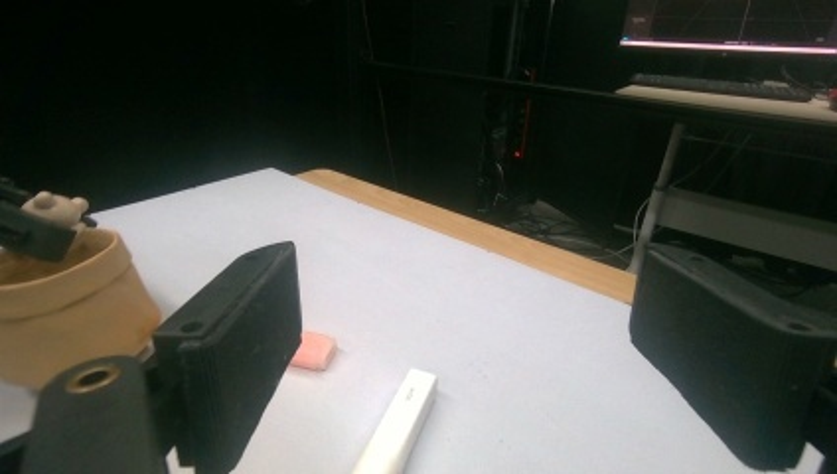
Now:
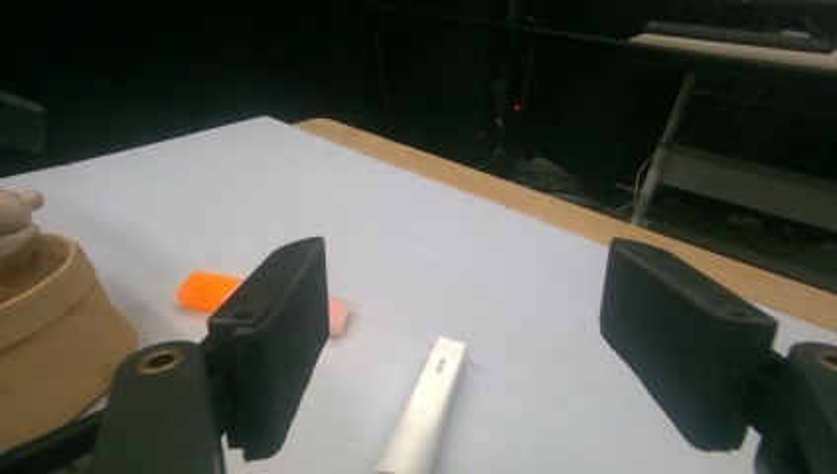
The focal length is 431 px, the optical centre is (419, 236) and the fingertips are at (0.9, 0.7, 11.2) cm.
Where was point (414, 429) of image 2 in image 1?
[379, 452]
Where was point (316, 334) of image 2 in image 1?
[283, 345]
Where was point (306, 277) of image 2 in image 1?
[270, 284]
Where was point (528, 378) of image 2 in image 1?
[494, 407]
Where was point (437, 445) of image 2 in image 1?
[401, 467]
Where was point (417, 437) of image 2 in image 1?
[382, 460]
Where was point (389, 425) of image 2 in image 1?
[359, 450]
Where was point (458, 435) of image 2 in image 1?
[424, 459]
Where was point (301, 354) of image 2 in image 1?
[262, 366]
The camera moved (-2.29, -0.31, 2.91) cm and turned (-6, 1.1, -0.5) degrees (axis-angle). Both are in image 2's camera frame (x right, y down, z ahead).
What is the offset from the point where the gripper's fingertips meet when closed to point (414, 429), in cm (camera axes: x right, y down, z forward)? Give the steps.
In image 1: (379, 452)
Lens distortion: small
With the camera's turn undone = (379, 452) rotated by (6, -1.1, 0.5) degrees = (371, 398)
Disparity in x = 371 - 414 = -43 px
Pixels from centre = 371 - 419 = -48 px
Depth = (focal length · move right - pixels from centre · move ahead) / disparity = (431 · (-2.29) - (-48) · 2.91) / (-43) = (-986.99 - (-139.68)) / (-43) = -847.31 / (-43) = 19.7 cm
Right of the camera = (x - centre x) · depth / focal length = (414 - 419) · 19.7 / 431 = -0.2 cm
Down from the camera = (y - centre y) · depth / focal length = (429 - 236) · 19.7 / 431 = 8.8 cm
Offset = (right, down, depth) - fingertips = (-0.2, 8.8, 19.7) - (0.9, 0.7, 11.2) = (-1.1, 8.1, 8.5) cm
Between the fingers? no
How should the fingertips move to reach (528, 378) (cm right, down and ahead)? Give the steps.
In image 1: (494, 407)
Lens distortion: small
With the camera's turn undone = (494, 407) rotated by (6, -1.1, 0.5) degrees = (482, 357)
Disparity in x = 482 - 528 = -46 px
Pixels from centre = 482 - 419 = 63 px
Depth = (focal length · move right - pixels from centre · move ahead) / disparity = (431 · (-2.29) - 63 · 2.91) / (-46) = (-986.99 - 183.33) / (-46) = -1170.32 / (-46) = 25.4 cm
Right of the camera = (x - centre x) · depth / focal length = (528 - 419) · 25.4 / 431 = 6.4 cm
Down from the camera = (y - centre y) · depth / focal length = (378 - 236) · 25.4 / 431 = 8.4 cm
Offset = (right, down, depth) - fingertips = (6.4, 8.4, 25.4) - (0.9, 0.7, 11.2) = (5.5, 7.7, 14.2) cm
Between the fingers? no
